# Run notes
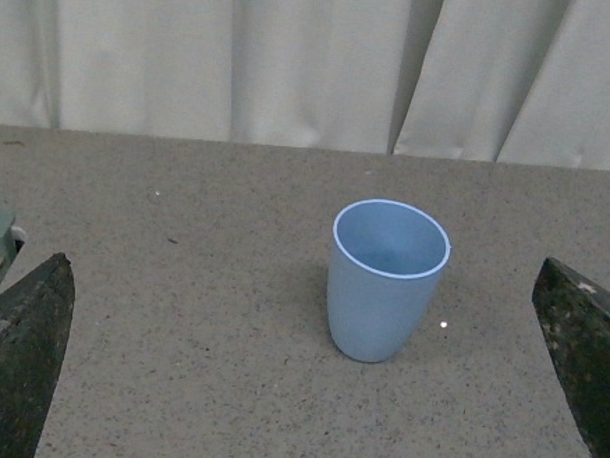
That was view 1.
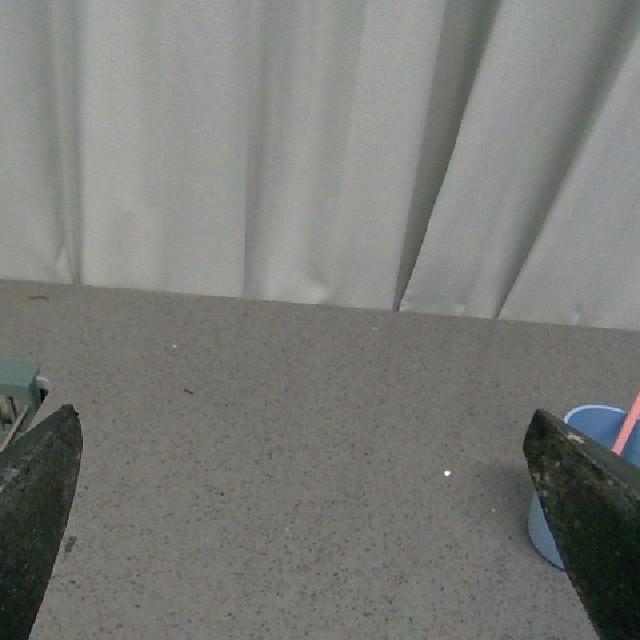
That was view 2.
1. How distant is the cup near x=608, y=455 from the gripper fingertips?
~51 mm
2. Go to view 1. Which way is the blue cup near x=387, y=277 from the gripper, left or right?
right
